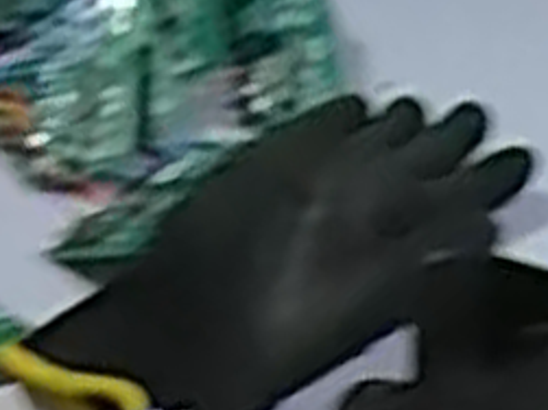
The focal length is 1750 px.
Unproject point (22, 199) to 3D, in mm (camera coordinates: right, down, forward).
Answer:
(-95, -2, 660)

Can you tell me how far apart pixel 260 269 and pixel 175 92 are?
111 mm

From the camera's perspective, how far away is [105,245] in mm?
612

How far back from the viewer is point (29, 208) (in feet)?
2.16

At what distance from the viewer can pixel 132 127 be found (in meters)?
0.66

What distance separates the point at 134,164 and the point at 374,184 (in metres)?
0.10

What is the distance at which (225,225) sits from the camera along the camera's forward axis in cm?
59.7

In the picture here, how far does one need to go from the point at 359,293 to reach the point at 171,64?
166 millimetres

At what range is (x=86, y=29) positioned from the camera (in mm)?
706

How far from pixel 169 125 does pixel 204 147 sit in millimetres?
28

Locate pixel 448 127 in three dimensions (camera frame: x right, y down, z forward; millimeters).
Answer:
(65, -29, 654)

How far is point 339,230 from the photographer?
604 mm

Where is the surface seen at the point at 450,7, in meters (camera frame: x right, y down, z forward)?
(0.074, -0.083, 0.740)

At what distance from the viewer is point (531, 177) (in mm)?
644

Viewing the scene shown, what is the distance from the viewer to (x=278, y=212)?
0.60 m

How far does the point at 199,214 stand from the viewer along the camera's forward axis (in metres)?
0.60
